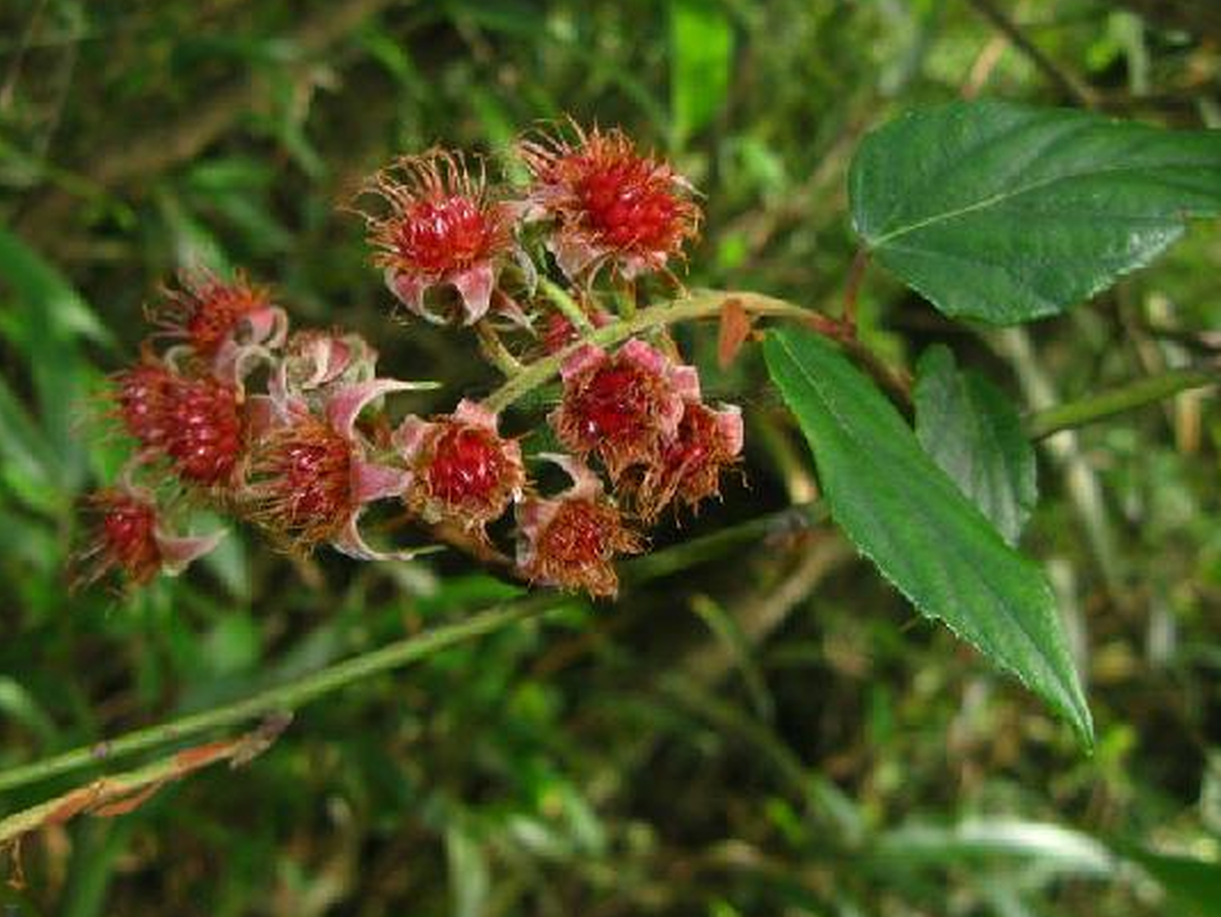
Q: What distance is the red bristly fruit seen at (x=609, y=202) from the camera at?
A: roughly 21.1cm
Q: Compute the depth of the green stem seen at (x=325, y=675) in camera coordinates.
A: roughly 20.5cm
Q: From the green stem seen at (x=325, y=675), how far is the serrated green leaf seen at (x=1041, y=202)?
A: roughly 9.0cm
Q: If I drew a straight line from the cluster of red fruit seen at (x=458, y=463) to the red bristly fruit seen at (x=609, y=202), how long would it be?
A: roughly 3.2cm
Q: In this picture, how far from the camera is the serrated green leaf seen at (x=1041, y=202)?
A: roughly 21.8cm
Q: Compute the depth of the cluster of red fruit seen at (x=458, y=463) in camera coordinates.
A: roughly 20.3cm
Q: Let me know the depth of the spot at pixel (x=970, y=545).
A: roughly 19.3cm
